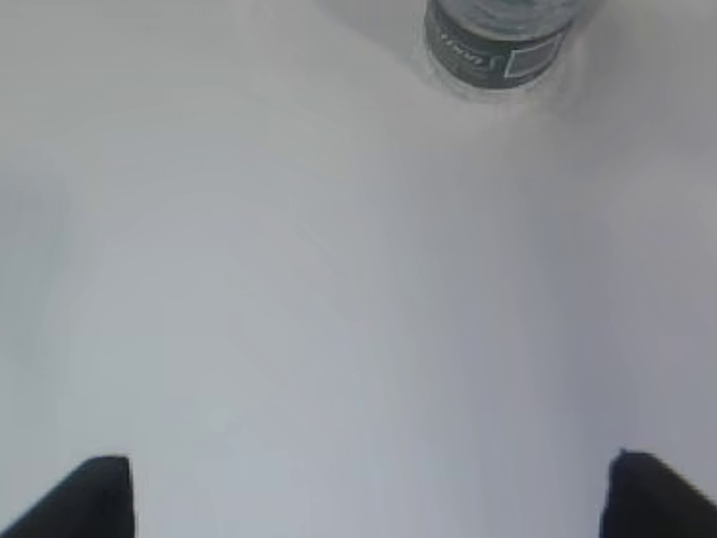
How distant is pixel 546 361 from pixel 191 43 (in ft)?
0.71

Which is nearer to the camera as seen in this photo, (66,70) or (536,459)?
(536,459)

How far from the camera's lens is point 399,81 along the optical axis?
434mm

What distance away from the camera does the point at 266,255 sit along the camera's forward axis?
16.70 inches

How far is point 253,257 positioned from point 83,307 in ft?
0.26

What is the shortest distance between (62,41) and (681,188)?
29.0 cm

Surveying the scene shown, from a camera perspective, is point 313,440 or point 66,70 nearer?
point 313,440

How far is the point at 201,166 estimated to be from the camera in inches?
16.99

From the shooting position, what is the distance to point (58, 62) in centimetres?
44.2

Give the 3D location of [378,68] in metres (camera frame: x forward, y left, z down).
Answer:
(0.435, -0.009, -0.092)

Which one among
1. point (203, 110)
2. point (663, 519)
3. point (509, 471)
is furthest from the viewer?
point (203, 110)

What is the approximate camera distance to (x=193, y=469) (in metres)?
0.41

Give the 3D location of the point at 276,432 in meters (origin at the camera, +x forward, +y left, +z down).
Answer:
(0.412, 0.036, 0.071)

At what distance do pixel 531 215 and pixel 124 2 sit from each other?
21.3 centimetres

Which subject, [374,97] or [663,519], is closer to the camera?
[663,519]

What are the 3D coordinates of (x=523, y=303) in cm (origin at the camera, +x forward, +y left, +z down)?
(41.7, -7.2, 1.5)

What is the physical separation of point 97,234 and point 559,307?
20.9cm

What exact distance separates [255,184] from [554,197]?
134 millimetres

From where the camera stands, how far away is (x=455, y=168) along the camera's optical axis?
16.81 inches

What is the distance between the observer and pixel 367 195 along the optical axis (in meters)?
0.43

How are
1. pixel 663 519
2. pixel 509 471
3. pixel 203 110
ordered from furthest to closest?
pixel 203 110 > pixel 509 471 > pixel 663 519

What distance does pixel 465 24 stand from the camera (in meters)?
0.35

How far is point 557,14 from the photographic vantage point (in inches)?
13.31
